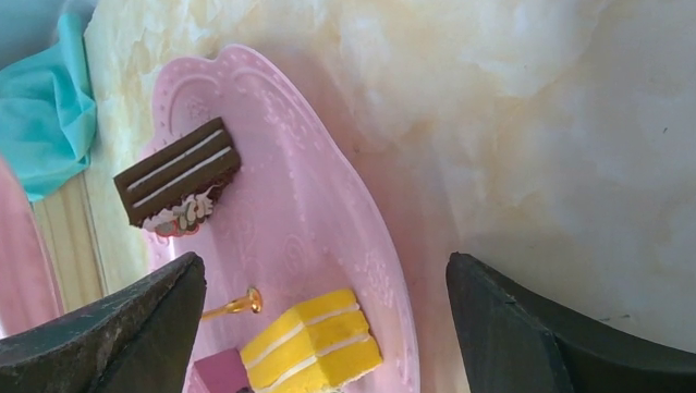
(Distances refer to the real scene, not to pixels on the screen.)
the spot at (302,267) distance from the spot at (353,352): 58 millimeters.
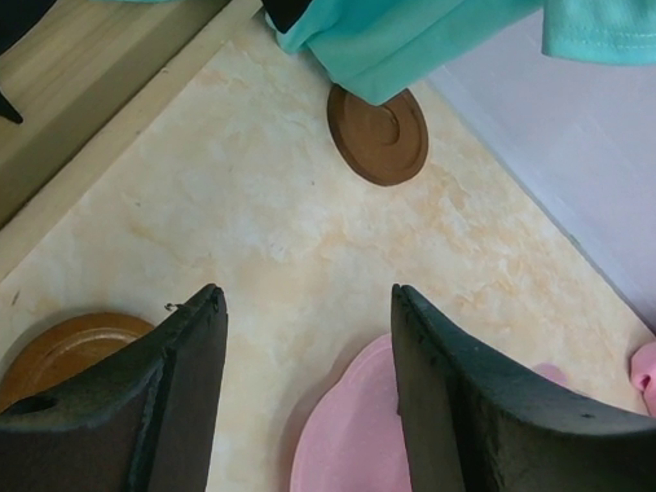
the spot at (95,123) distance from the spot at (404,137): 272 millimeters.
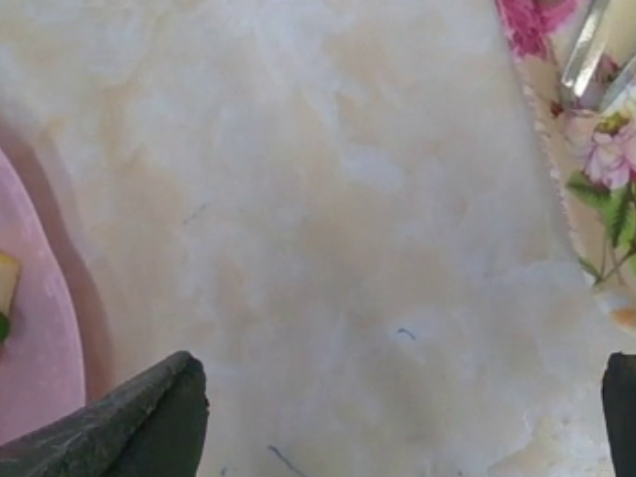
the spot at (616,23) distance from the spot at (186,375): 173 millimeters.
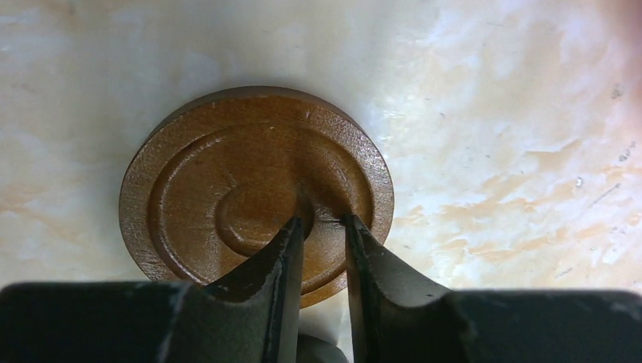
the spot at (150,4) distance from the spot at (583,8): 152 millimeters.
